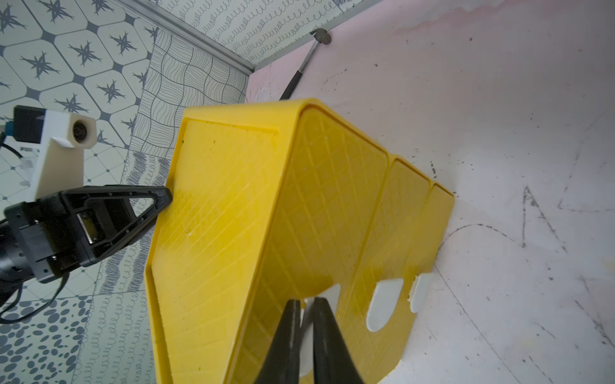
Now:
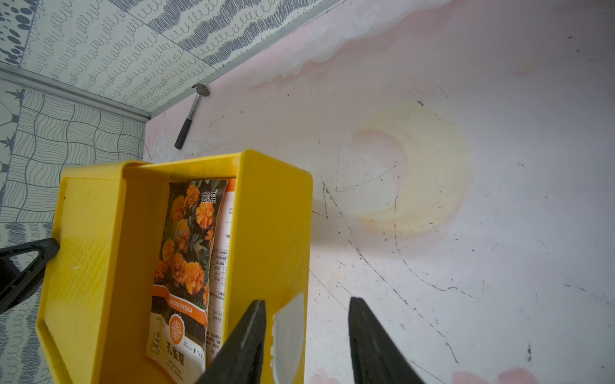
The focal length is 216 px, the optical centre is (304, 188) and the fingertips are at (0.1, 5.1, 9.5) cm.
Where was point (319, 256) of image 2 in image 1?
[490, 298]
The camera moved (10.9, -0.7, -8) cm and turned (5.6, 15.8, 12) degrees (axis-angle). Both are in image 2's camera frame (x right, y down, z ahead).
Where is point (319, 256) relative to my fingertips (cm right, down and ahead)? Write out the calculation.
Same point in image 1: (490, 298)
Lens distortion: small
With the camera's turn undone = (490, 298) rotated by (-5.6, -15.8, -12) degrees = (427, 272)
Disparity in x = 427 - 319 = 108 px
Pixels from centre = 427 - 304 = 123 px
Depth = (focal length * move right - pixels from centre * move ahead) / disparity = (216 * 10.9 - 123 * (-8)) / 108 = (2354.4 - (-984)) / 108 = 3338.4 / 108 = 30.9 cm
Right of the camera ≈ 2.1 cm
Down from the camera ≈ 9.1 cm
Offset = (right, down, depth) - fingertips = (2.1, 9.1, 30.9) - (0.1, 5.1, 9.5) = (2.0, 4.0, 21.4) cm
Between the fingers? no
